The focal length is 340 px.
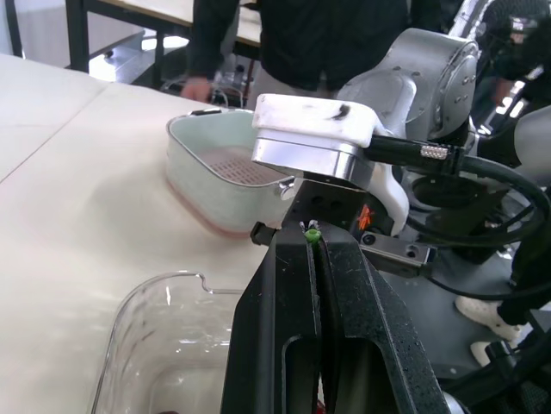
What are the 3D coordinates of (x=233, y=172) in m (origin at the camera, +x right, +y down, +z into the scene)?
(-0.054, -0.042, 0.429)

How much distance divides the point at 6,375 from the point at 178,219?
0.19 meters

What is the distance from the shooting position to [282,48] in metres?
0.88

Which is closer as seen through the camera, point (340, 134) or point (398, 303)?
point (398, 303)

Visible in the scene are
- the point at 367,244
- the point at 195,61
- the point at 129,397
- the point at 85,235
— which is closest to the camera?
the point at 367,244

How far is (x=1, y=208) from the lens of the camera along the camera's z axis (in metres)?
0.31

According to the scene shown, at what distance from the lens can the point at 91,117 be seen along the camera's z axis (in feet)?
1.59

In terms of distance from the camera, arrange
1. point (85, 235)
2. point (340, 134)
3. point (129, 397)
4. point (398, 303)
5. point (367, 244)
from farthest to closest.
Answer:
point (85, 235), point (129, 397), point (367, 244), point (340, 134), point (398, 303)

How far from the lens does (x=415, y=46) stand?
0.693 feet

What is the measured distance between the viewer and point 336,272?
0.220ft

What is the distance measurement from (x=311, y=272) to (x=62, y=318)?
0.815ft

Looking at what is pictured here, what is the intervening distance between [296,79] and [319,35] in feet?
0.39

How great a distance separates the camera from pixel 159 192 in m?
0.39

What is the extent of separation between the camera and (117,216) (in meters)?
0.34

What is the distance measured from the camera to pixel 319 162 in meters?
0.12

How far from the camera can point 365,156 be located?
127 millimetres

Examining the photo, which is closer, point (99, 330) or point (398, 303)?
point (398, 303)

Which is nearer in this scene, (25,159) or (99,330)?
(99,330)

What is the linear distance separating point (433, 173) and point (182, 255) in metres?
0.26

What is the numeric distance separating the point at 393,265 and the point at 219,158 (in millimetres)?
322

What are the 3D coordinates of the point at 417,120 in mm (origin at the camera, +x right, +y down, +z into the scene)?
(84, -51, 202)

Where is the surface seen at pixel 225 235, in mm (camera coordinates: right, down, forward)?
(-55, 32, 359)

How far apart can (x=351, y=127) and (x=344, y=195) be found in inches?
1.83
